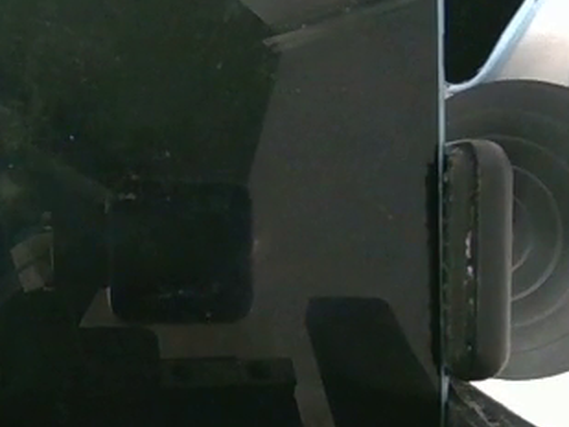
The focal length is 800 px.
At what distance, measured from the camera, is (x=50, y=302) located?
4.23 inches

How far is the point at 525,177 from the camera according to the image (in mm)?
306

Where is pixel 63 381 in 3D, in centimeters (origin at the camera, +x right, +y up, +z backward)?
(-3.1, -2.3, -10.7)

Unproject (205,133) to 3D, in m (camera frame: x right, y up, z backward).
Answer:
(-0.011, 0.011, -0.110)

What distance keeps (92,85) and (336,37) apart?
3.4 cm

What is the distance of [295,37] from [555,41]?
0.739ft

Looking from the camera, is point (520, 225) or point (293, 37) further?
point (520, 225)

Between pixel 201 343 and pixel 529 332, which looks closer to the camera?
pixel 201 343

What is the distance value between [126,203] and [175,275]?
12mm

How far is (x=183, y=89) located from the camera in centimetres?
11.0

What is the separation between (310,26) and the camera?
11.2 cm

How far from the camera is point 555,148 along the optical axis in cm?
30.1

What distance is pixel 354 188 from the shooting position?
0.12 m

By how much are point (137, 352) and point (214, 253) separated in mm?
18

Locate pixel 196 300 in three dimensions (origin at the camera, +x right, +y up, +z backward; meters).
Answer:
(-0.013, -0.012, -0.111)

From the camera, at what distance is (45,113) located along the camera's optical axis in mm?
108

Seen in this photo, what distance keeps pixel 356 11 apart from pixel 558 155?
0.21 meters

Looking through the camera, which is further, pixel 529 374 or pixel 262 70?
pixel 529 374

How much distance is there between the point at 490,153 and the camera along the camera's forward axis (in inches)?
4.64

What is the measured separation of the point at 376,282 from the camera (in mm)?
115
